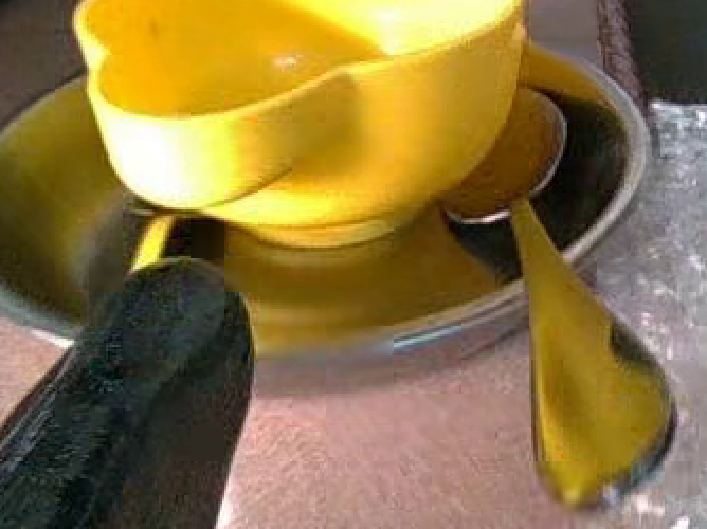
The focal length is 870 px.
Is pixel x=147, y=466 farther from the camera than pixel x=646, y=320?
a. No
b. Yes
a

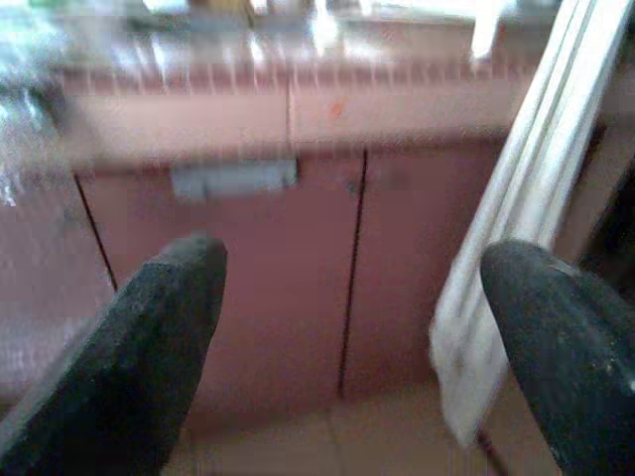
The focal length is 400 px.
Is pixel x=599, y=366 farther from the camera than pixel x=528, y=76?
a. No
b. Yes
a

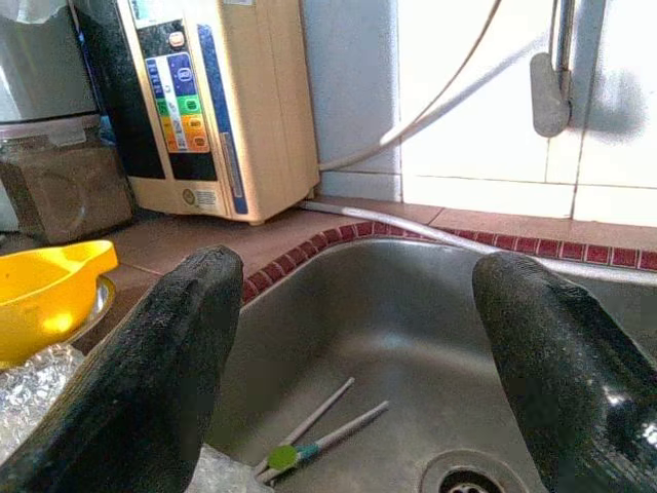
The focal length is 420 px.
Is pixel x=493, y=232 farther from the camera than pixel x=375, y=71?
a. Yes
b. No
b

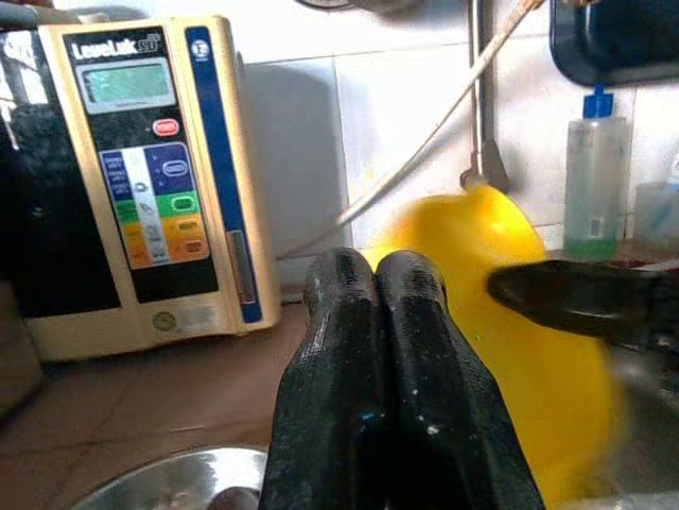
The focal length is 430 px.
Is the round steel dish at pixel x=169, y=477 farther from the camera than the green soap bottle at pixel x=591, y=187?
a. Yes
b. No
b

